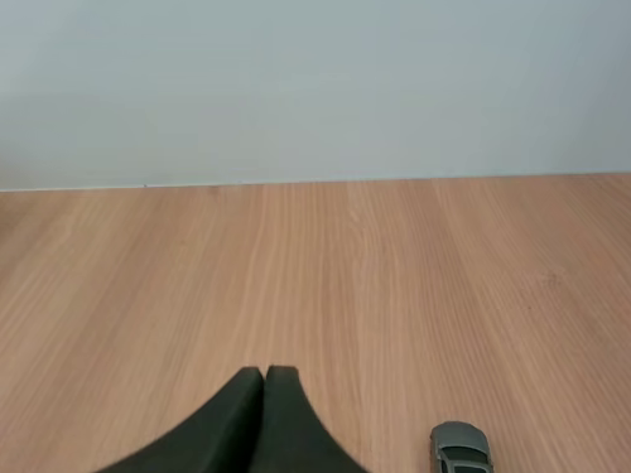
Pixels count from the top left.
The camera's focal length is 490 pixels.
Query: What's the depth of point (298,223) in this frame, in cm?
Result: 42.1 cm
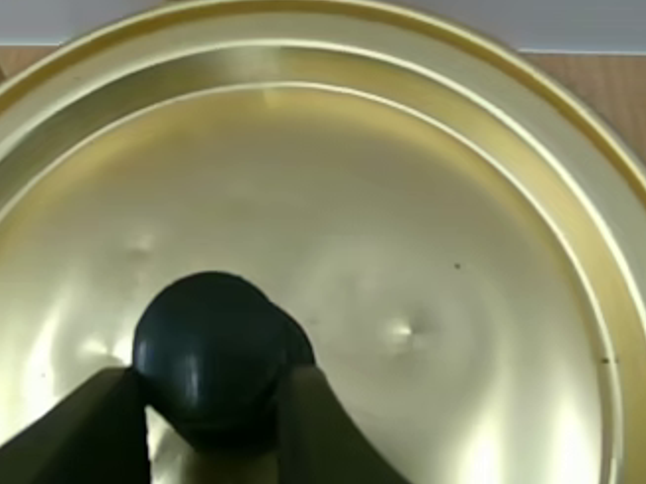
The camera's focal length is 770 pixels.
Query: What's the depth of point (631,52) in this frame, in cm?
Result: 23.6 cm
